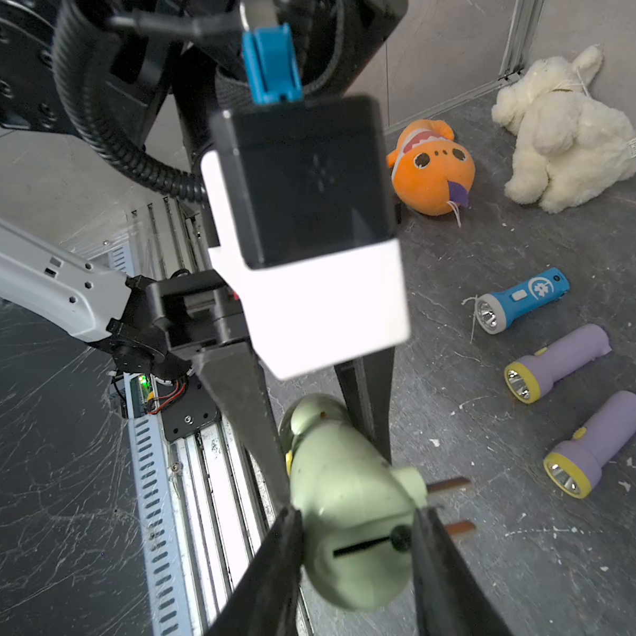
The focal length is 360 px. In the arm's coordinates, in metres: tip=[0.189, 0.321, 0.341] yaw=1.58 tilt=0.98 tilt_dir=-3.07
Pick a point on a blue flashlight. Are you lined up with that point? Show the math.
Blue flashlight: pixel (502, 306)
Spot straight below the gripper: (389, 530)
Error right in the picture ≈ 0.144 m
Error up in the picture ≈ 0.224 m
Picture right, in the arm's axes = (cos(yaw), sin(yaw)) = (cos(1.58), sin(1.58)) = (-0.009, 1.000)
Picture up, in the arm's axes = (-sin(yaw), cos(yaw)) = (-1.000, -0.009)
Move = error right × picture right + error up × picture up = 0.144 × (-0.009, 1.000) + 0.224 × (-1.000, -0.009) = (-0.225, 0.142) m
Target = tip + move = (0.189, 0.321) + (-0.225, 0.142) = (-0.036, 0.463) m
Length of the move = √((-0.225)² + 0.142²) = 0.266 m
Lined up (within 0.02 m)? 0.266 ≥ 0.02, so no
